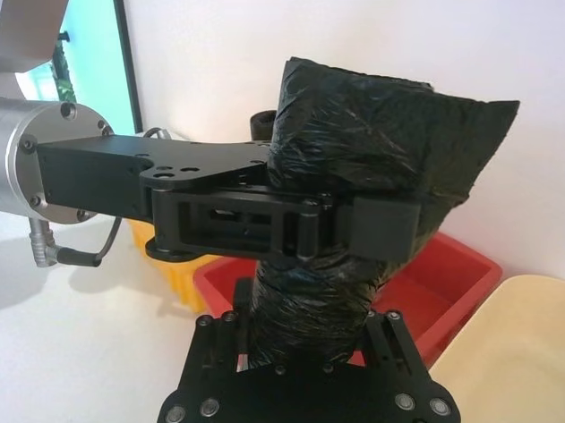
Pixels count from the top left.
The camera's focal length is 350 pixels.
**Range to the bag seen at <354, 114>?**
I'd estimate 3.7 inches.

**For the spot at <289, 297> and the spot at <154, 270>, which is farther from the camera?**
My answer is the spot at <154, 270>.

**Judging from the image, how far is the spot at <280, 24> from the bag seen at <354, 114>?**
Close to 16.8 inches.

